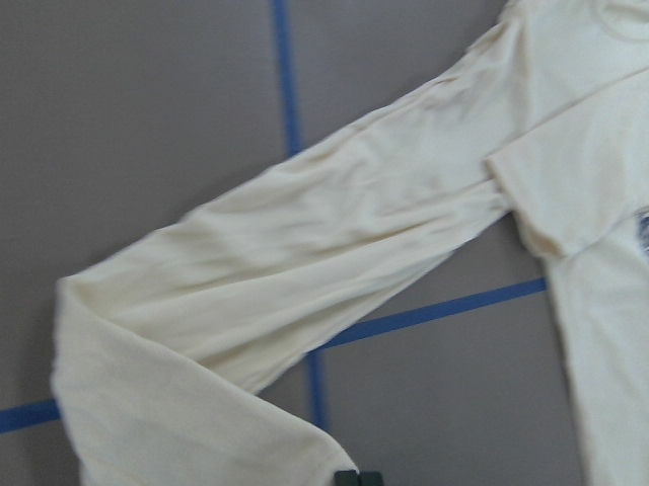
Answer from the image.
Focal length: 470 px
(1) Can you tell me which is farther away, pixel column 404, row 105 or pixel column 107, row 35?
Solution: pixel column 404, row 105
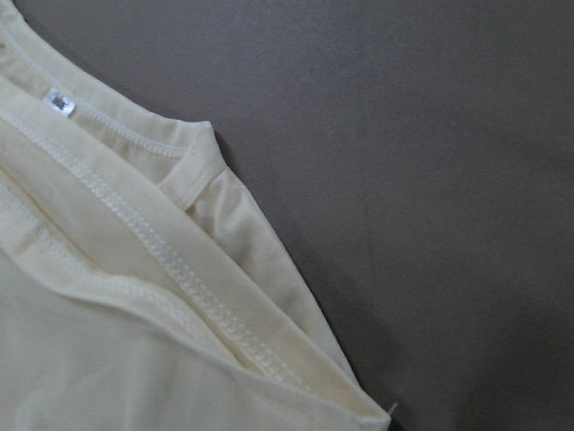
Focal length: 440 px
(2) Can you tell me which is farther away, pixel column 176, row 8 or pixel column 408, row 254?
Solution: pixel column 176, row 8
